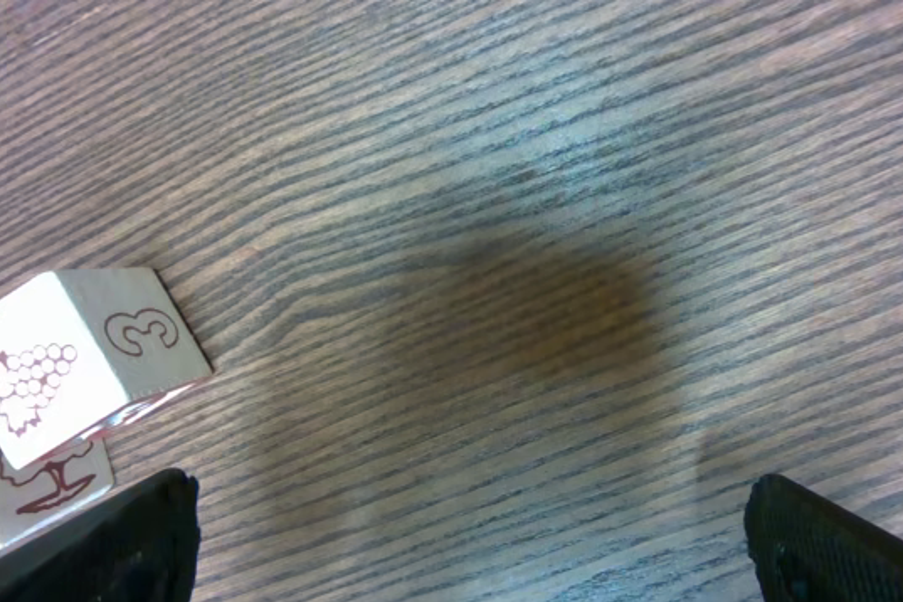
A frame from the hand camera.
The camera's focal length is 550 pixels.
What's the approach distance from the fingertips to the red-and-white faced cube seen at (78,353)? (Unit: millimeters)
21 mm.
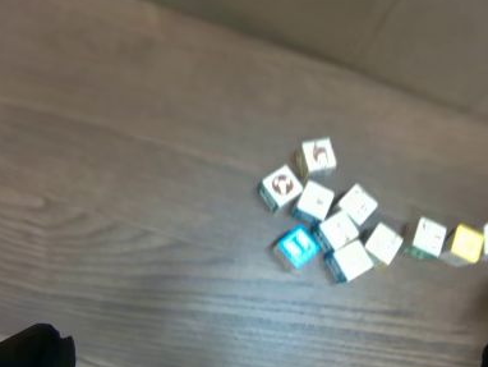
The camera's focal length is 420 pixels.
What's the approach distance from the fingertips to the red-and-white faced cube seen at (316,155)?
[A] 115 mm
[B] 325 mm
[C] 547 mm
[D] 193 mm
[B] 325 mm
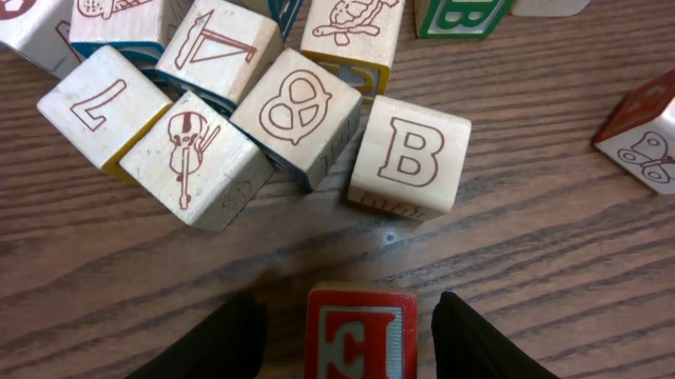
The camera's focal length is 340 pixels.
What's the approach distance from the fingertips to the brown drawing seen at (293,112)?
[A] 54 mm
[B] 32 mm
[B] 32 mm
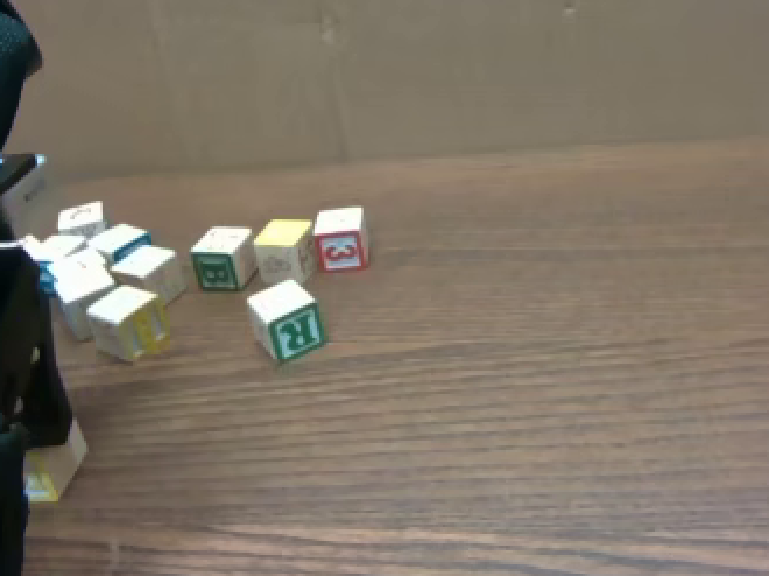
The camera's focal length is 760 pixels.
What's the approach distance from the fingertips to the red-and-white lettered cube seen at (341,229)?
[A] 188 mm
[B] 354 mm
[B] 354 mm
